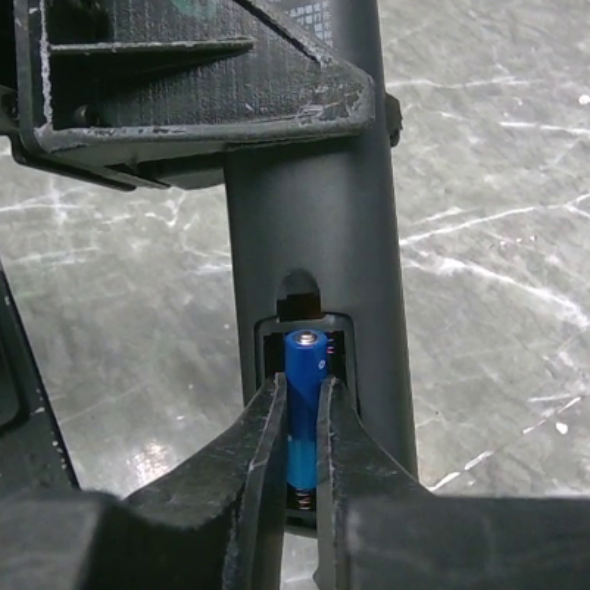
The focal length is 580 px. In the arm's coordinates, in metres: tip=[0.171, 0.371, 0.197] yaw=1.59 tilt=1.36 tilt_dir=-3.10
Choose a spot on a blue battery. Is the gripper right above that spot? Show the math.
Blue battery: at (305, 365)
Where the gripper would land: (305, 392)
Gap right in the image ~ 0.002 m
Gap up in the image ~ 0.002 m
Image right, in the arm's axes = (cos(yaw), sin(yaw)) = (cos(1.59), sin(1.59)) = (-0.019, 1.000)
Image up, in the arm's axes = (-sin(yaw), cos(yaw)) = (-1.000, -0.019)
Move = gap right * image right + gap up * image up = 0.002 * (-0.019, 1.000) + 0.002 * (-1.000, -0.019) = (-0.002, 0.002) m
New position = tip + move = (0.171, 0.371) + (-0.002, 0.002) = (0.169, 0.373) m
Distance to move = sqrt((-0.002)**2 + 0.002**2) = 0.003 m
Lined up (within 0.02 m)? 0.003 < 0.02, so yes
